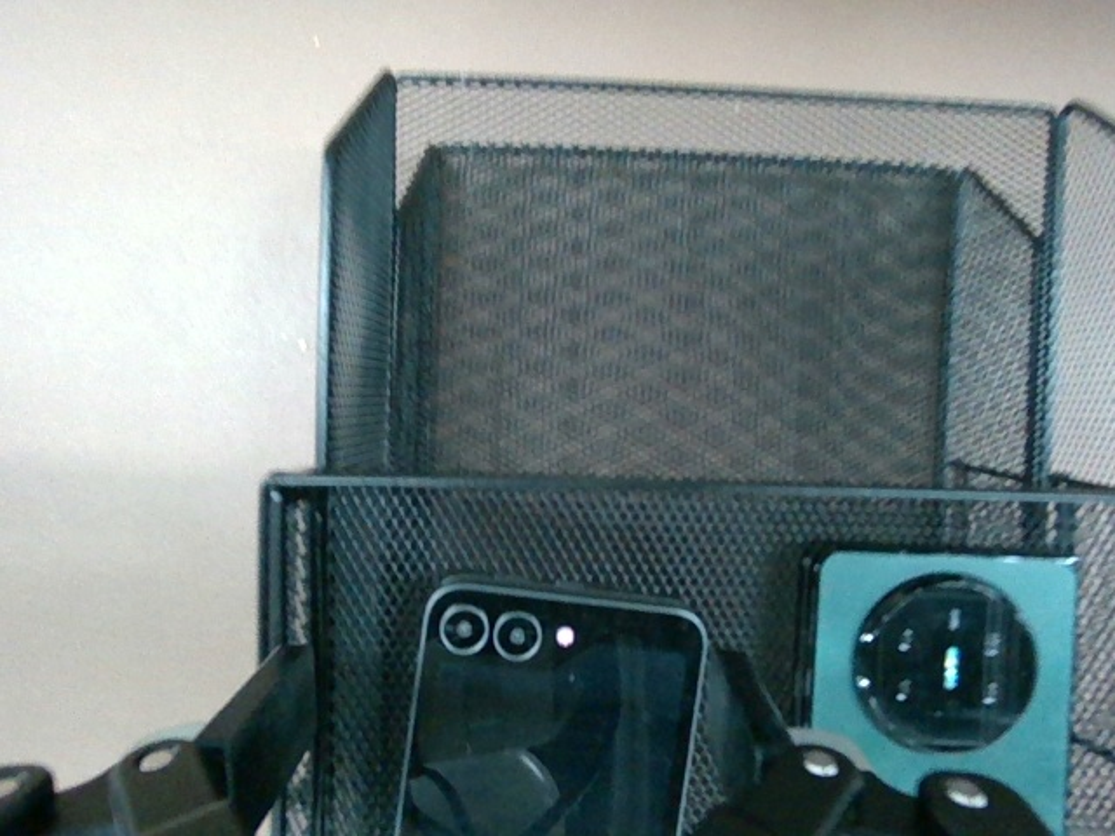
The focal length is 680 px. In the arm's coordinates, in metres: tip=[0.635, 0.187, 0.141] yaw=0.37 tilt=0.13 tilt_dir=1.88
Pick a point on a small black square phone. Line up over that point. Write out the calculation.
Small black square phone: pixel (549, 718)
Where the gripper would land: (518, 659)
Error right in the picture ≈ 0.008 m
Error up in the picture ≈ -0.015 m
Picture right, in the arm's axes = (cos(yaw), sin(yaw)) = (cos(0.37), sin(0.37)) = (0.932, 0.362)
Picture up, in the arm's axes = (-sin(yaw), cos(yaw)) = (-0.362, 0.932)
Move = error right × picture right + error up × picture up = 0.008 × (0.932, 0.362) + (-0.015) × (-0.362, 0.932) = (0.013, -0.011) m
Target = tip + move = (0.635, 0.187) + (0.013, -0.011) = (0.648, 0.176) m
Distance to move = √(0.013² + (-0.011)²) = 0.017 m
Lined up already (within 0.02 m)? 0.017 < 0.02, so yes
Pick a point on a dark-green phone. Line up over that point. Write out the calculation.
Dark-green phone: pixel (941, 685)
Where the gripper would land: (518, 659)
Error right in the picture ≈ 0.108 m
Error up in the picture ≈ -0.009 m
Picture right, in the arm's axes = (cos(yaw), sin(yaw)) = (cos(0.37), sin(0.37)) = (0.932, 0.362)
Picture up, in the arm's axes = (-sin(yaw), cos(yaw)) = (-0.362, 0.932)
Move = error right × picture right + error up × picture up = 0.108 × (0.932, 0.362) + (-0.009) × (-0.362, 0.932) = (0.104, 0.031) m
Target = tip + move = (0.635, 0.187) + (0.104, 0.031) = (0.739, 0.218) m
Distance to move = √(0.104² + 0.031²) = 0.109 m
Lined up already (within 0.02 m)? 0.109 ≥ 0.02, so no
